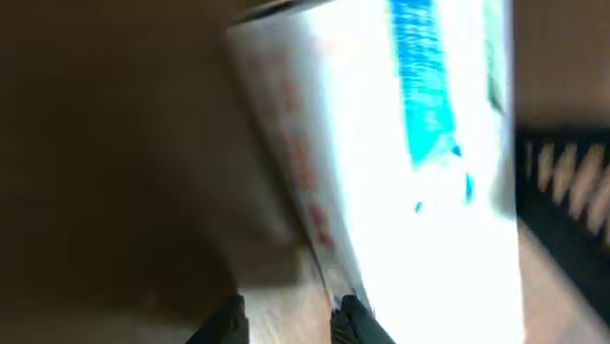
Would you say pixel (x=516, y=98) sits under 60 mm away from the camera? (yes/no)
no
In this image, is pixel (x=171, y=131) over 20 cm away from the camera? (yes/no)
no
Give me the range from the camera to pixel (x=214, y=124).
Depth: 8.3 cm.
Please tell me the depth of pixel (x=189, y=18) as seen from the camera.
It's roughly 7.6 cm from the lens.
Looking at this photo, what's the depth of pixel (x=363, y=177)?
9.0 cm, roughly.
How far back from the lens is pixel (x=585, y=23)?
Around 14.7 cm.
